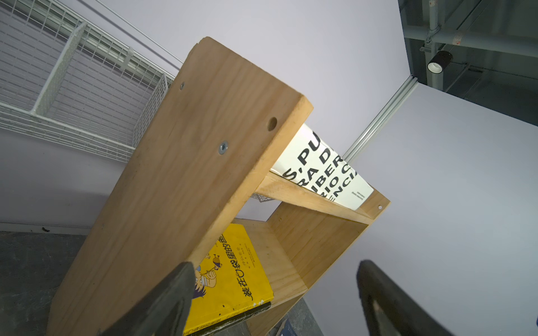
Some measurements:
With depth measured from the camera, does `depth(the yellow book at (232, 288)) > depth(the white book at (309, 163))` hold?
Yes

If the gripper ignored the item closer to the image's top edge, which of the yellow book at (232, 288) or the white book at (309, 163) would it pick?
The yellow book

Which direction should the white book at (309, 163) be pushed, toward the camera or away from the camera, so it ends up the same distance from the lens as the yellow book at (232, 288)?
Away from the camera

